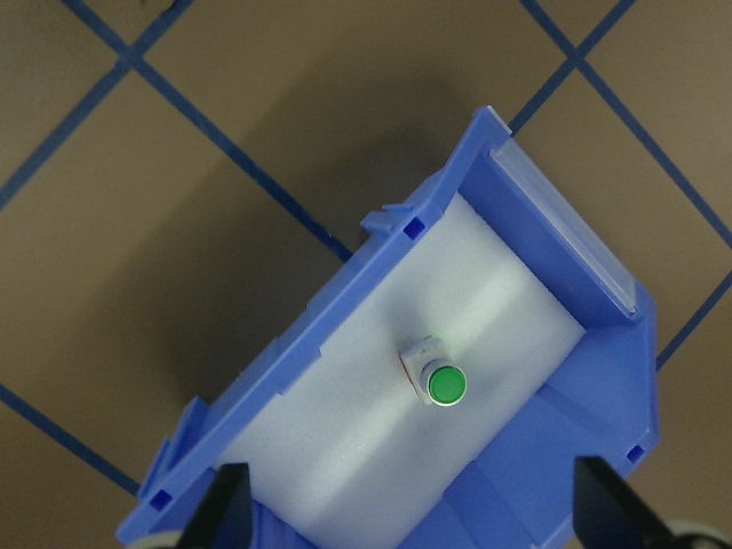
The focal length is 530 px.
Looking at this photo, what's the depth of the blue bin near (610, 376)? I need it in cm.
The estimated depth of the blue bin near (610, 376) from the camera is 38.5cm.
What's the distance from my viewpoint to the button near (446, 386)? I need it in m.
The button near (446, 386) sits 0.381m from the camera.
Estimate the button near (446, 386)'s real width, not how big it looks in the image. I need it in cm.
From the image, the width of the button near (446, 386) is estimated at 2.8cm.
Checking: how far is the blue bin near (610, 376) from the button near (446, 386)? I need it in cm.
The distance from the blue bin near (610, 376) to the button near (446, 386) is 12.0cm.
